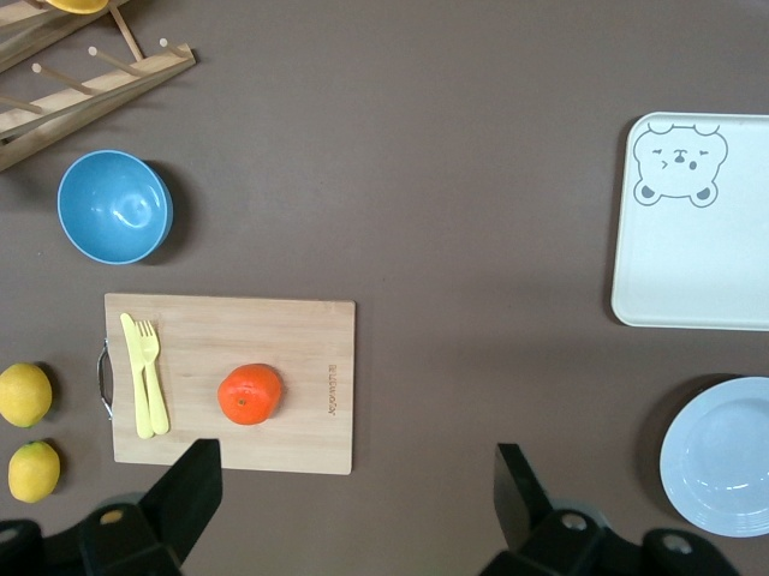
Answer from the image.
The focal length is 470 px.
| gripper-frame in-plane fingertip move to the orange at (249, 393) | 6 in to the left, 4 in down |
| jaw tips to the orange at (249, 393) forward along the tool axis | 15 in |
